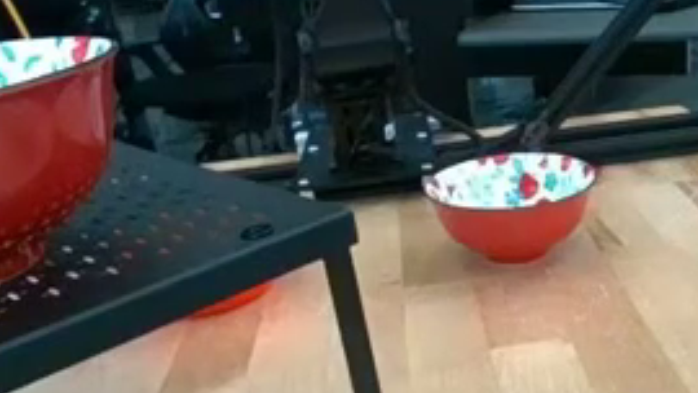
Could you estimate how far the surface at (264, 257) is from the camera?
1: 25.4 cm 2: 16.3 cm
-> 1: 25.4 cm
Need depth of the surface at (73, 179) from the camera.
1: 50.7 cm 2: 24.9 cm
-> 2: 24.9 cm
Tell me the distance from the viewpoint to the surface at (409, 6).
1: 113.9 cm 2: 190.5 cm 3: 318.5 cm
-> 1: 113.9 cm
nearer the camera? the surface at (42, 339) or the surface at (435, 29)
1: the surface at (435, 29) 2: the surface at (42, 339)
-> 2: the surface at (42, 339)
